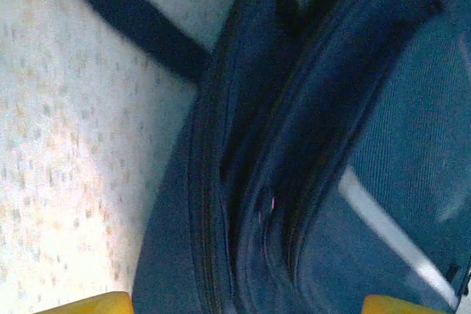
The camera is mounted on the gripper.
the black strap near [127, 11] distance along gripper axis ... 115 millimetres
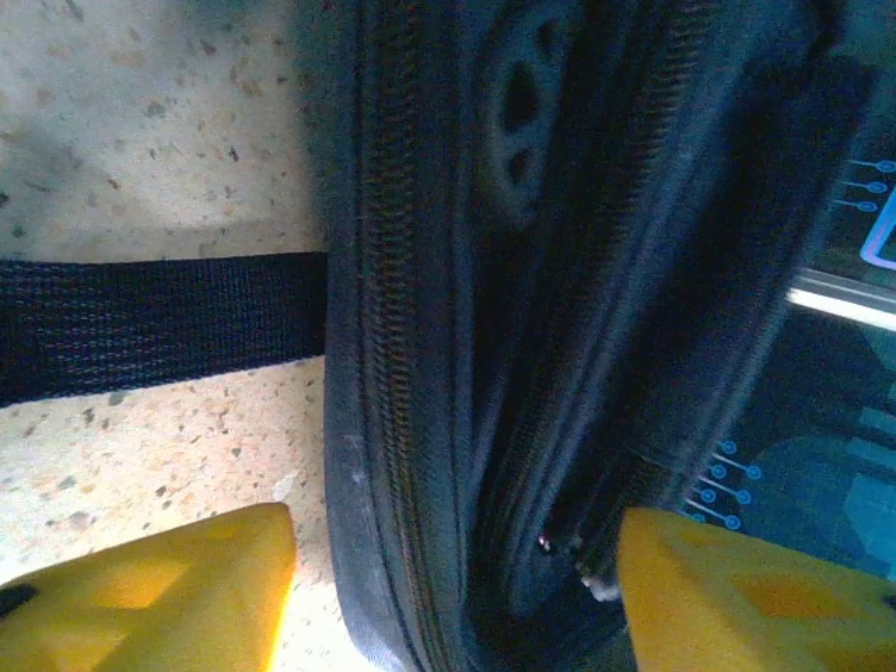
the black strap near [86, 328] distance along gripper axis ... 18 millimetres
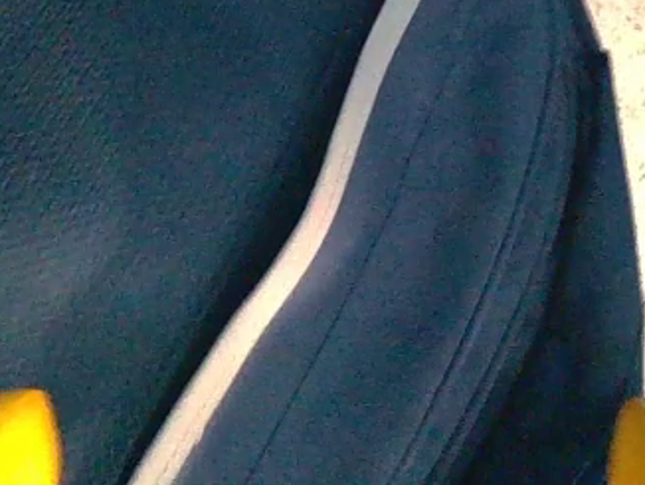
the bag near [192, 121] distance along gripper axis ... 89 millimetres
